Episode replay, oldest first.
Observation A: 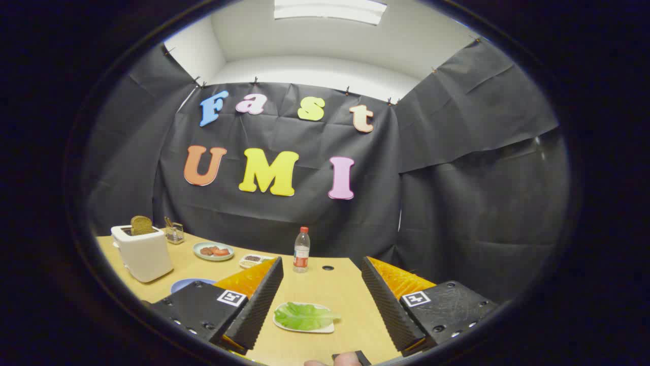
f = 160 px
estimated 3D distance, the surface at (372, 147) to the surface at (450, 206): 68.6 centimetres
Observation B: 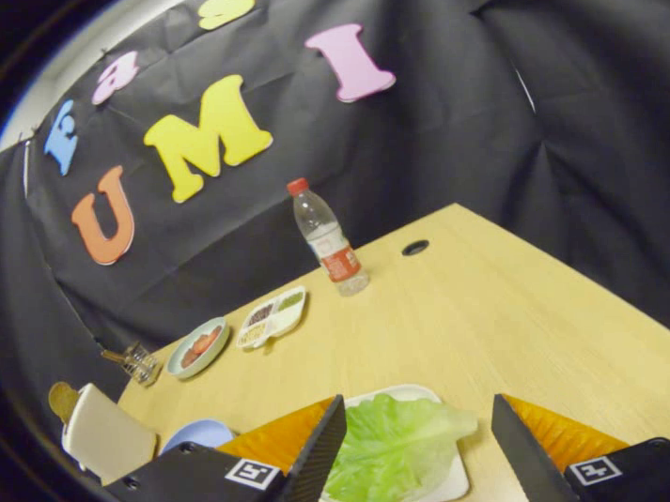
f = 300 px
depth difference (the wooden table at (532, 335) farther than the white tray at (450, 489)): 10.0 centimetres
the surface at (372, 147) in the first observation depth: 109.0 centimetres
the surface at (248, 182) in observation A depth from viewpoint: 93.7 centimetres
